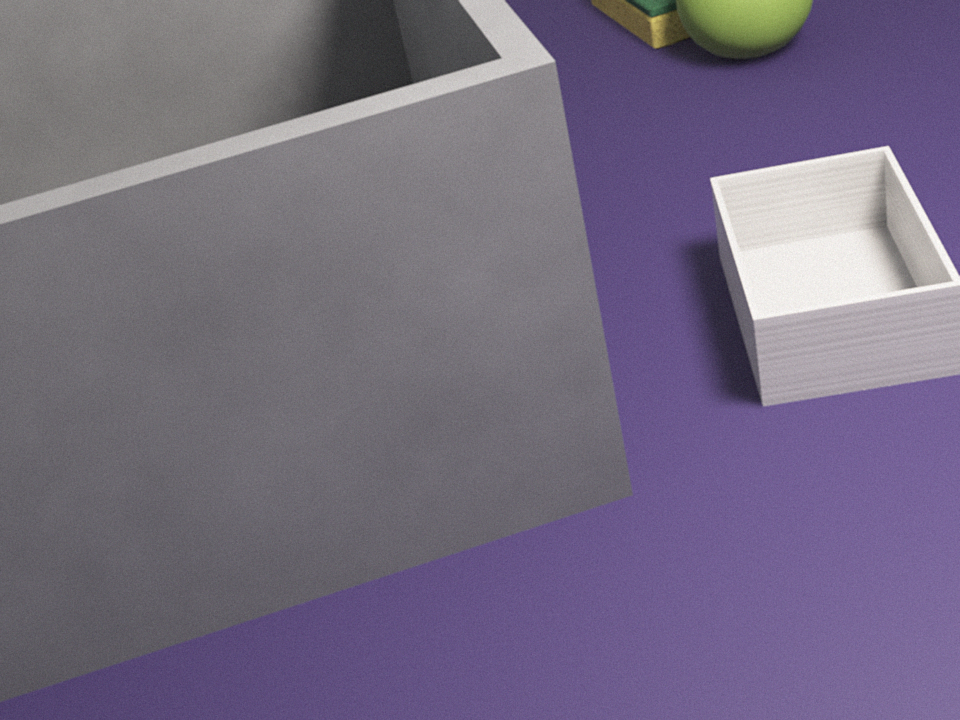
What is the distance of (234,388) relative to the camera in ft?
1.51

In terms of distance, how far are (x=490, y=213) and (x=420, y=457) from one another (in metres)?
0.09

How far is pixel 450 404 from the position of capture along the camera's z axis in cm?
48.4

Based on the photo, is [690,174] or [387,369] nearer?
[387,369]

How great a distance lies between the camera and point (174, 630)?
0.50 meters

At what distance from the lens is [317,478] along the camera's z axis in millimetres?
486

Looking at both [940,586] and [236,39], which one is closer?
[940,586]

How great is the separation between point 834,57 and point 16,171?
42.5cm

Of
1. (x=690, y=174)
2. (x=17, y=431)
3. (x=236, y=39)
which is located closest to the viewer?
(x=17, y=431)

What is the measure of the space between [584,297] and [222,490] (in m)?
0.14

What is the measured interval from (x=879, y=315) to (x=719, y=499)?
90 mm

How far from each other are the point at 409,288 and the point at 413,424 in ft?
0.17

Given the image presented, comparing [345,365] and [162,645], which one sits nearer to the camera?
[345,365]

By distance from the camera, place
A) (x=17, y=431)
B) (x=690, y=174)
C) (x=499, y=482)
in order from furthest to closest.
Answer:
(x=690, y=174), (x=499, y=482), (x=17, y=431)

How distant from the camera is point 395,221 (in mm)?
444

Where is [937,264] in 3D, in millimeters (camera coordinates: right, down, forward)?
(171, -36, 546)

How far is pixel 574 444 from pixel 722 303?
13.8 centimetres

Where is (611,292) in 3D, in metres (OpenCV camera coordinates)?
(0.057, -0.029, 0.636)

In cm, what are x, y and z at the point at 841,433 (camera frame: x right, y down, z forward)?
(13.2, 2.7, 53.0)

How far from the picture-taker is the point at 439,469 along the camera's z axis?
19.56 inches

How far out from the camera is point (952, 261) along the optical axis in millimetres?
604

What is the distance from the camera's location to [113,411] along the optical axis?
45.3cm

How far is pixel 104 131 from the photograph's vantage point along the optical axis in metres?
0.66
